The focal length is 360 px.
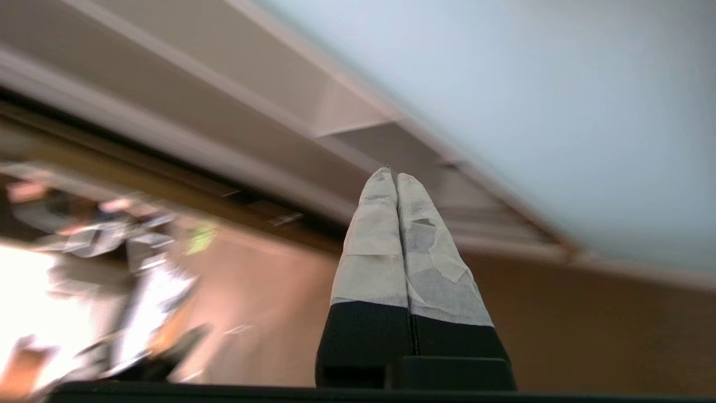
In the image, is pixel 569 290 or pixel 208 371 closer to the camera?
pixel 569 290

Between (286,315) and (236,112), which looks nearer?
(236,112)

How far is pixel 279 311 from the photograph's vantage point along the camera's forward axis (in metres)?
1.55

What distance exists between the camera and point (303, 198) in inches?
32.17

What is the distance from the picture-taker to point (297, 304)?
1.46m

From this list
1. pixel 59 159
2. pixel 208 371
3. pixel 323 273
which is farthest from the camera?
pixel 208 371

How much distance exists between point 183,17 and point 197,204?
34.4 cm

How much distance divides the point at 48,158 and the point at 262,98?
0.37 metres

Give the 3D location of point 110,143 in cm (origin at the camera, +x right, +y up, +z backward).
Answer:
(-46.2, 11.1, -66.4)

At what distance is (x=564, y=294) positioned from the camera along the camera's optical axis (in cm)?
76.8

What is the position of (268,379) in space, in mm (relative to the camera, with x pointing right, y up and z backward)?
(-362, -706, -1438)

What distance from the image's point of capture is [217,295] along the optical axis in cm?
213.5

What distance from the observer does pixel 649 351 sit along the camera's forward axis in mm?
636

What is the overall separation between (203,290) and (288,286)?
3.486 ft

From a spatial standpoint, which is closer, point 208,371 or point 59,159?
point 59,159

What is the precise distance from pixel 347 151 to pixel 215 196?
0.984ft

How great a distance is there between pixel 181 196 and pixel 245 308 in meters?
1.23

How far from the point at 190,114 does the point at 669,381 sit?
93.7 centimetres

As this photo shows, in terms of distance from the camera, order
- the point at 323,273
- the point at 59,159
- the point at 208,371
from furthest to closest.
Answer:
the point at 208,371 → the point at 323,273 → the point at 59,159

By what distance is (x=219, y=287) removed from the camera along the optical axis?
214.7cm

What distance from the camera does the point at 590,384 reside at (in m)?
0.68

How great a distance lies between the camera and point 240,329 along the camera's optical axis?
176.4cm

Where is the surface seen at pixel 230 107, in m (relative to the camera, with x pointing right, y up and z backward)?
(-0.236, 0.176, -0.660)
